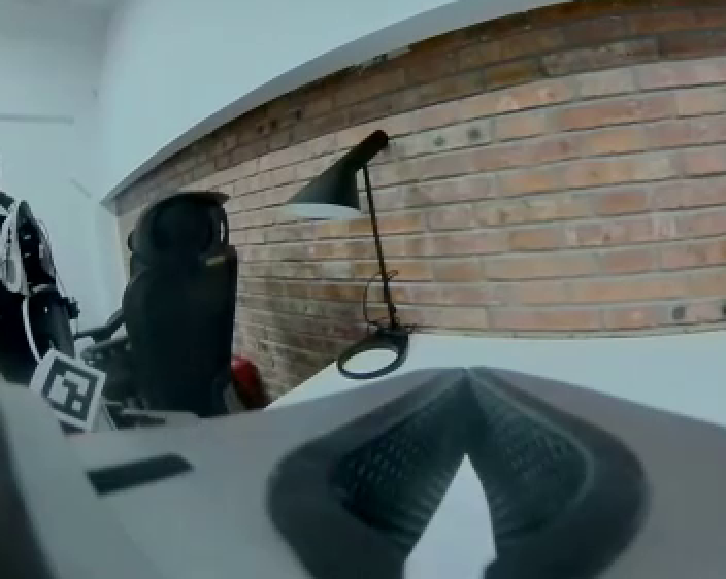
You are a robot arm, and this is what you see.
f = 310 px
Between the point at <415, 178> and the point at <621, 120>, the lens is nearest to the point at <621, 120>.
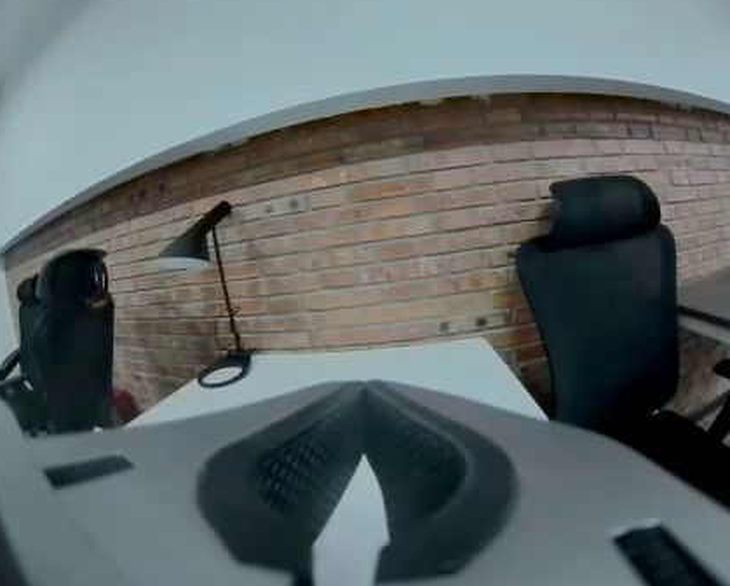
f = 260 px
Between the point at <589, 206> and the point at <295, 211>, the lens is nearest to the point at <589, 206>.
